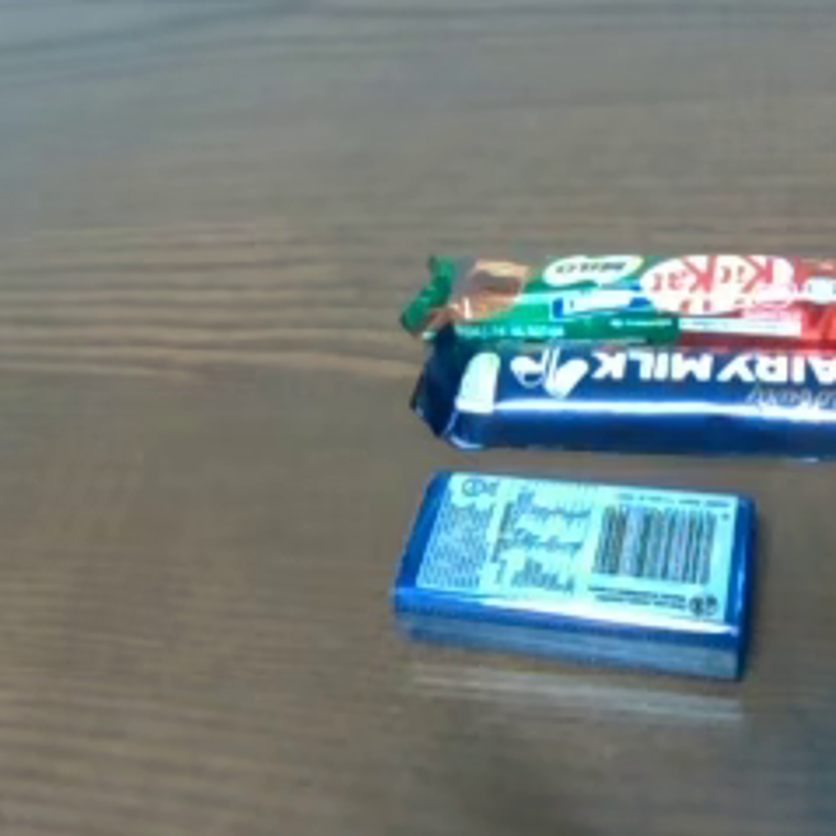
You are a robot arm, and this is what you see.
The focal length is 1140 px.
From the lens, the blue wrapper at <606, 397> is about 29.4 cm away.
Along its longest axis, the barcode packet at <561, 568> measures 7.5 cm.
The estimated depth of the KitKat bar at <694, 302> from the camera is 31.0 cm.
